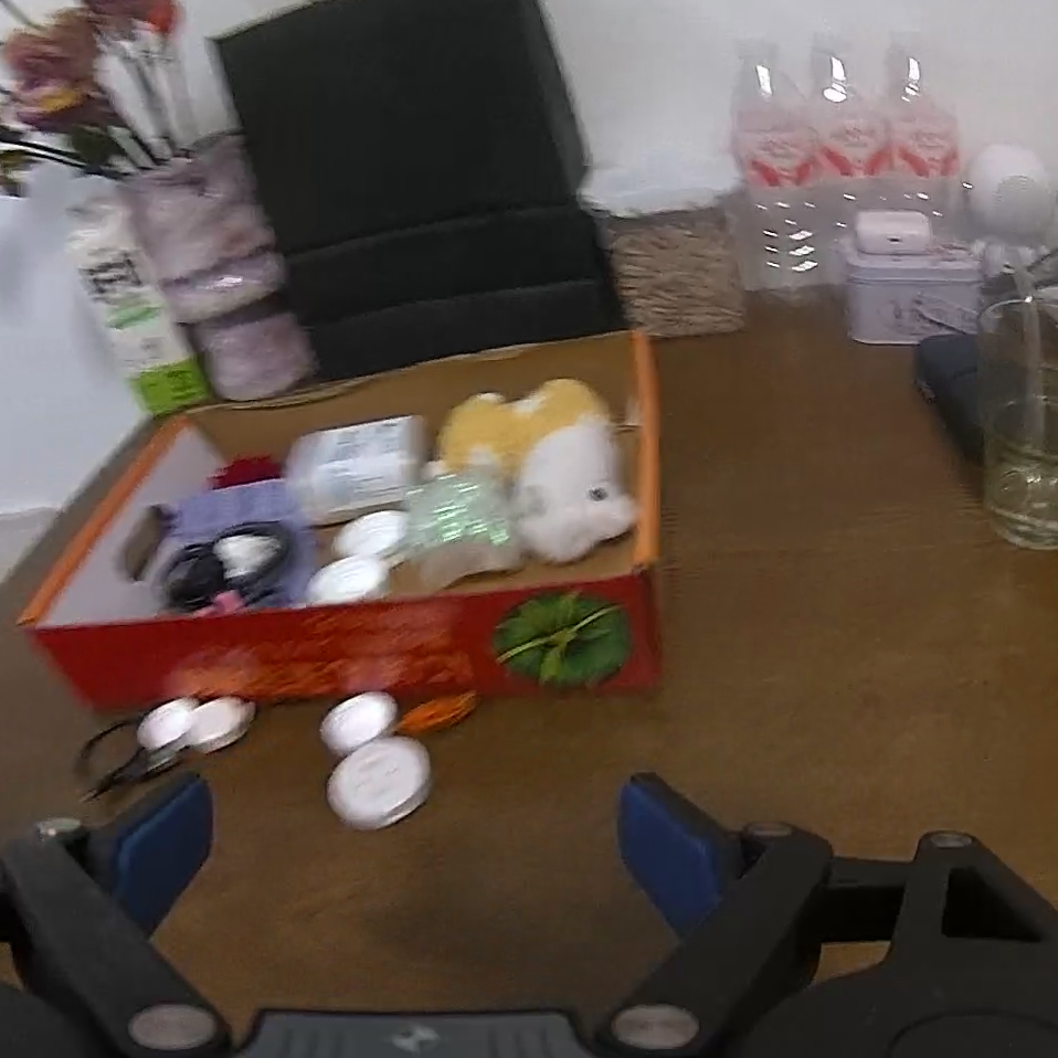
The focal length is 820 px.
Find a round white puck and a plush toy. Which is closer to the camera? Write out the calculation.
Round white puck: pixel (376, 784), depth ≈ 34.6 cm
Plush toy: pixel (548, 440), depth ≈ 43.8 cm
Comparison: 34.6 < 43.8
Closer to the camera: round white puck
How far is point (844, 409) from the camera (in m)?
0.468
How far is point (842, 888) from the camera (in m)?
0.081
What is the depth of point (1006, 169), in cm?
44.8
